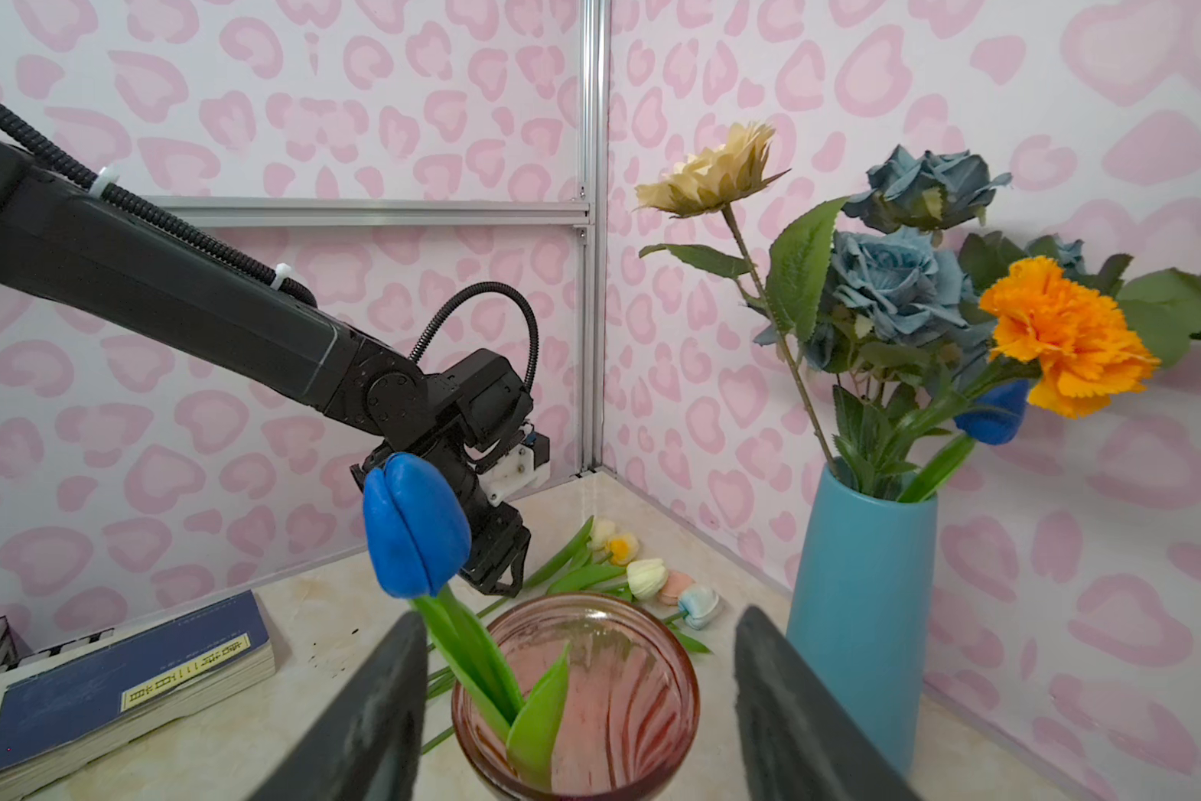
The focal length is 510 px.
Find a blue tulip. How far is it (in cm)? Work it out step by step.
Position in the image: (416, 522)
Edges: (367, 532), (465, 517)
Span in the image = √((465 - 367)² + (532 - 517)²) = 99 px
Real span ≈ 3.1 cm
Distance = focal length · real span / span in the image = 510 · 3.1 / 99 = 16.0 cm
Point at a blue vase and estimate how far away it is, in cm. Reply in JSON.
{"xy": [865, 576], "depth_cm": 34.5}
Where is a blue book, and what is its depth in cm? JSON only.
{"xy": [85, 707], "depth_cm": 42.1}
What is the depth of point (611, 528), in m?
0.65
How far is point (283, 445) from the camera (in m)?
0.65
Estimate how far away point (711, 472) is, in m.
0.69
